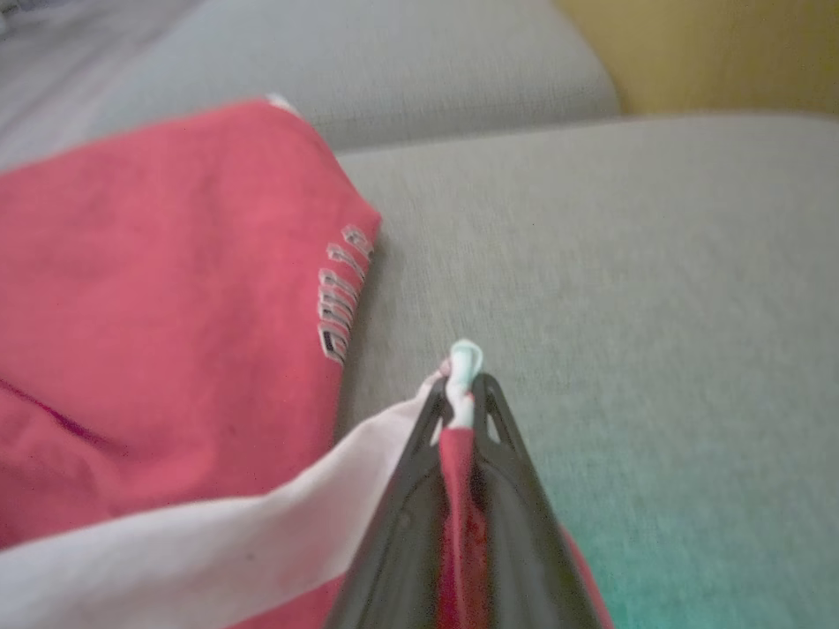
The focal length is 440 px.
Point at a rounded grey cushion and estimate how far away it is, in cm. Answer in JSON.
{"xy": [393, 71], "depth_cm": 40.6}
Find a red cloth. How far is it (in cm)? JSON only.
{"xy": [119, 342], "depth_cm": 11.1}
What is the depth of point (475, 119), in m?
0.410
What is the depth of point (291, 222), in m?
0.149
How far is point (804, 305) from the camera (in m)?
0.165
